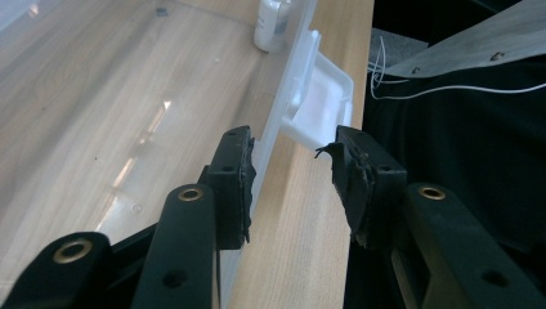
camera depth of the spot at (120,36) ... 27 centimeters
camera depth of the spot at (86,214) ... 19 centimeters
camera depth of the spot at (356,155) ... 9 centimeters
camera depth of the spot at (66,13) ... 28 centimeters
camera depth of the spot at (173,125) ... 24 centimeters
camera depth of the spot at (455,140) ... 24 centimeters
